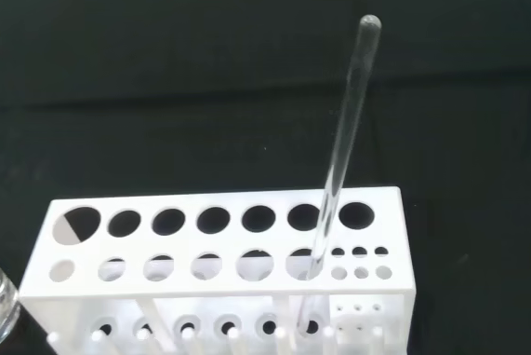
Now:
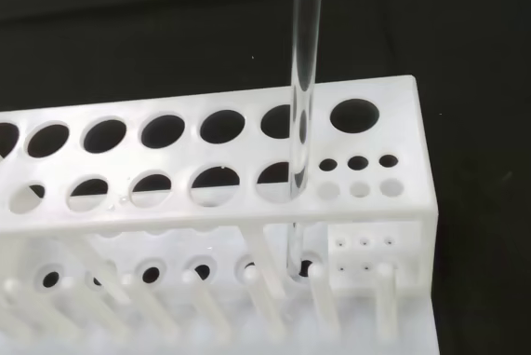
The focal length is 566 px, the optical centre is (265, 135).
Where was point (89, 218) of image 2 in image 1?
[162, 287]
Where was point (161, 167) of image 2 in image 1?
[214, 249]
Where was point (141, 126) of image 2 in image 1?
[197, 215]
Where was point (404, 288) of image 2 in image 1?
[388, 344]
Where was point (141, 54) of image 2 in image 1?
[172, 140]
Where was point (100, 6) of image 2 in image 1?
[135, 95]
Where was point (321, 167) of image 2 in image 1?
[333, 254]
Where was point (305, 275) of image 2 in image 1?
[312, 332]
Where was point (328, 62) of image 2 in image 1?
[327, 156]
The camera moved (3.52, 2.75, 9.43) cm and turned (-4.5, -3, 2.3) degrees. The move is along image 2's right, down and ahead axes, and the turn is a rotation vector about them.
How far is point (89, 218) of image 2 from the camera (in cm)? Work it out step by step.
In image 1: (162, 287)
Lens distortion: small
Corrected for the turn = (162, 287) rotated by (4.5, 3, -2.3) degrees = (199, 243)
Shift in x = 199 - 89 = 110 px
Pixels from centre = 199 - 265 = -66 px
Depth = (focal length · move right - pixels from centre · move ahead) / shift = (566 · 3.52 - (-66) · 9.43) / 110 = (1992.32 - (-622.38)) / 110 = 2614.7 / 110 = 23.8 cm
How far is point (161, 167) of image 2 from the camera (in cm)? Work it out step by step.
In image 1: (214, 249)
Lens distortion: small
Corrected for the turn = (214, 249) rotated by (4.5, 3, -2.3) degrees = (248, 204)
Shift in x = 248 - 161 = 87 px
Pixels from centre = 248 - 265 = -17 px
Depth = (focal length · move right - pixels from centre · move ahead) / shift = (566 · 3.52 - (-17) · 9.43) / 87 = (1992.32 - (-160.31)) / 87 = 2152.63 / 87 = 24.7 cm
